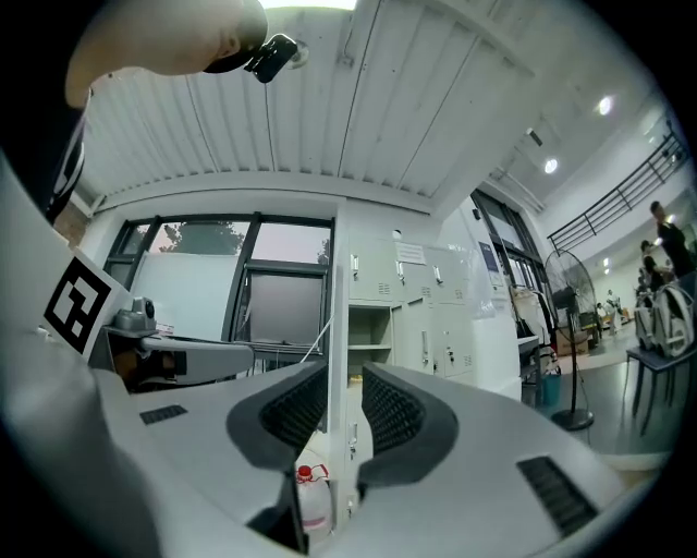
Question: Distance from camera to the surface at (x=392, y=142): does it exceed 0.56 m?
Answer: yep

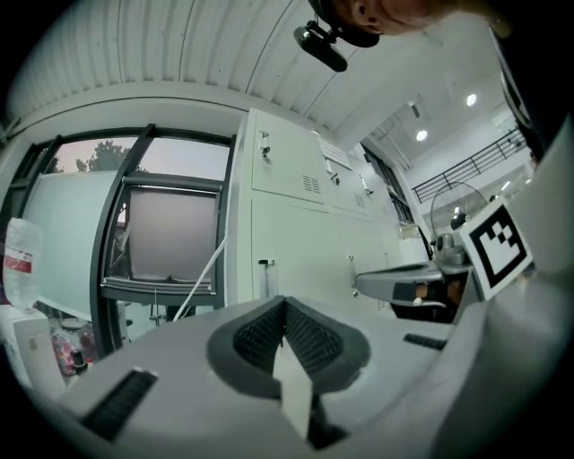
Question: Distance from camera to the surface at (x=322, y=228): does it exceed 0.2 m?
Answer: yep

